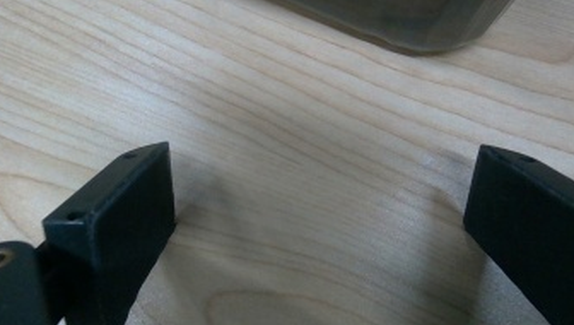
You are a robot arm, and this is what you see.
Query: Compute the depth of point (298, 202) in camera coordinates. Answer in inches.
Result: 4in
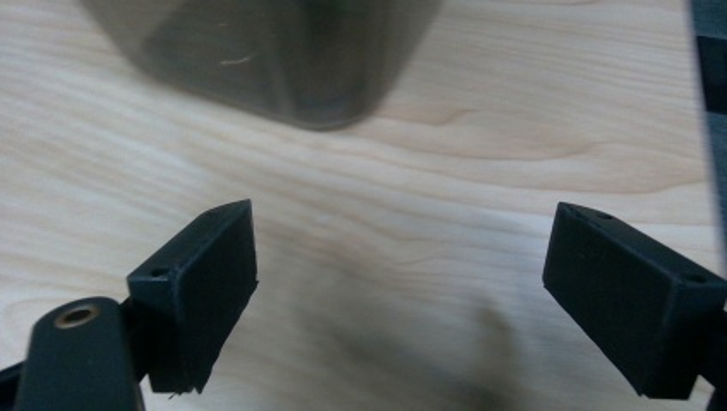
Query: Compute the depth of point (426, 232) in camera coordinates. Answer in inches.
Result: 5in
